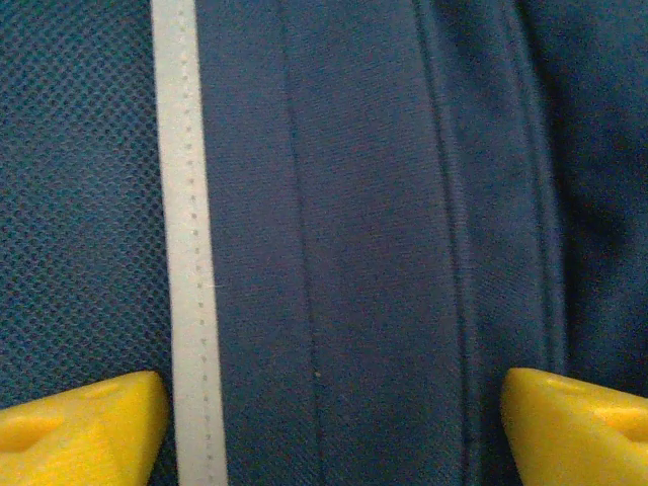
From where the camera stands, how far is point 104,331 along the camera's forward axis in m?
0.09

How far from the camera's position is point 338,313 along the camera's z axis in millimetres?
95

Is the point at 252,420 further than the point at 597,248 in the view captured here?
No

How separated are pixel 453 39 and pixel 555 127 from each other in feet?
0.13

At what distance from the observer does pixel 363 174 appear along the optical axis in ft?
0.33

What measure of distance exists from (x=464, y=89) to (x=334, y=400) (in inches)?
3.56

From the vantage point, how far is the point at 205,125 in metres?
0.09

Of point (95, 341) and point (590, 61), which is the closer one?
point (95, 341)

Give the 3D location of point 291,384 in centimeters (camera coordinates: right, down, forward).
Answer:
(-0.7, 3.2, 8.9)

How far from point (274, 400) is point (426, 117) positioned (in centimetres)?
7.9

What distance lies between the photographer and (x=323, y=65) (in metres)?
0.10

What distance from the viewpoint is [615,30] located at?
11.3 centimetres

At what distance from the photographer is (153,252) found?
0.301 ft

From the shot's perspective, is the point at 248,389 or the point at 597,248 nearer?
the point at 248,389

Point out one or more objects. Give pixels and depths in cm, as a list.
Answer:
- student bag [385, 203]: 10.0 cm

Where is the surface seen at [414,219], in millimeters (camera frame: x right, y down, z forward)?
(23, -6, 100)

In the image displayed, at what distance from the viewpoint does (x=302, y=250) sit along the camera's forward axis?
3.64 inches

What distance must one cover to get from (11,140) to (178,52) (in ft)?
0.14
